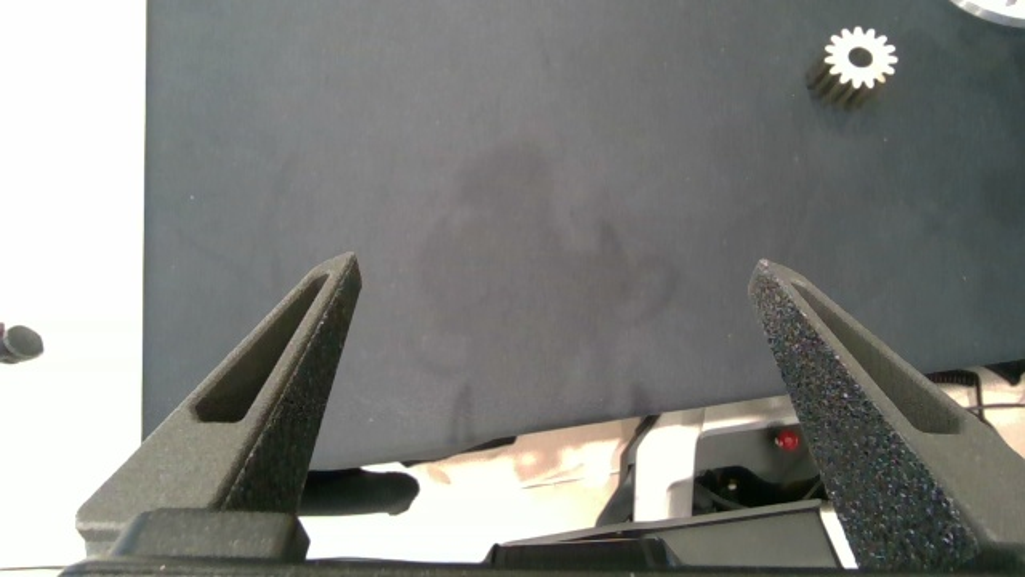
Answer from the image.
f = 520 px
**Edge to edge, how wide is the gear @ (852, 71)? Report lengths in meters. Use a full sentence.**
A gripper closing on the gear @ (852, 71) needs an opening of about 0.040 meters.

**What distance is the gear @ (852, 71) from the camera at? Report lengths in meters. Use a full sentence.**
Along the camera's viewing axis, the gear @ (852, 71) is 0.315 meters out.

